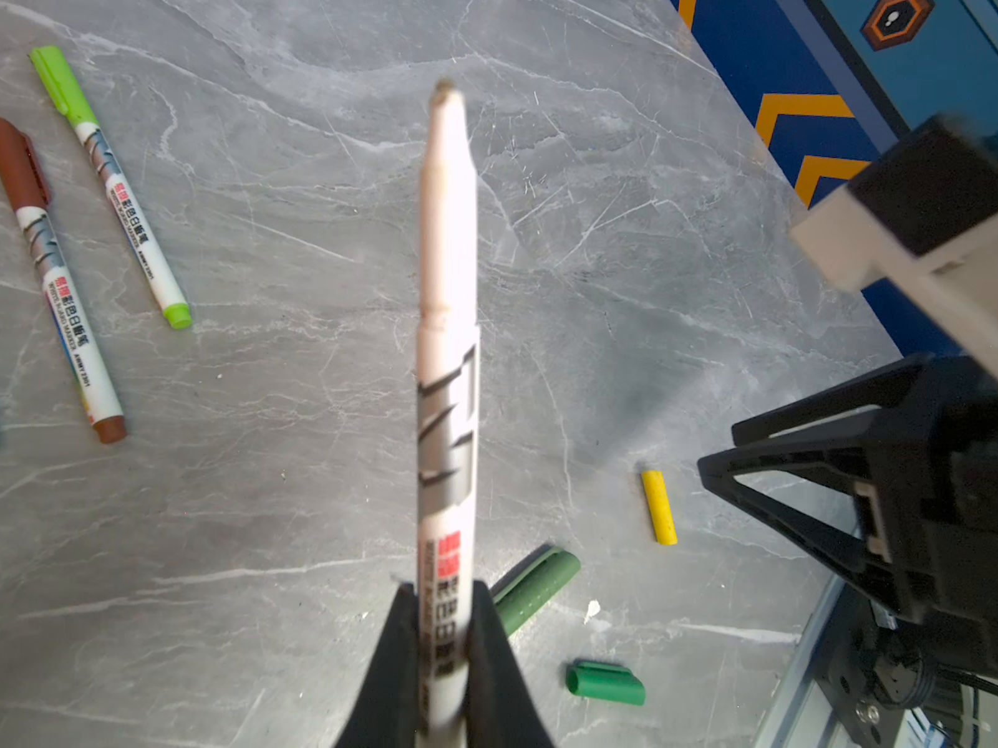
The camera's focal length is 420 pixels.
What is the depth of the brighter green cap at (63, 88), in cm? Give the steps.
True size ≈ 3.9 cm
Edge pixels: (42, 47), (81, 123)
Size in the image = √((81 - 42)² + (123 - 47)²) = 85 px
Depth = focal length × true size / size in the image = 420 × 3.9 / 85 = 19.3 cm
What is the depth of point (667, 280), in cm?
33.4
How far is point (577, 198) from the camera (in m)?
0.320
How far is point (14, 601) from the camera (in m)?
0.150
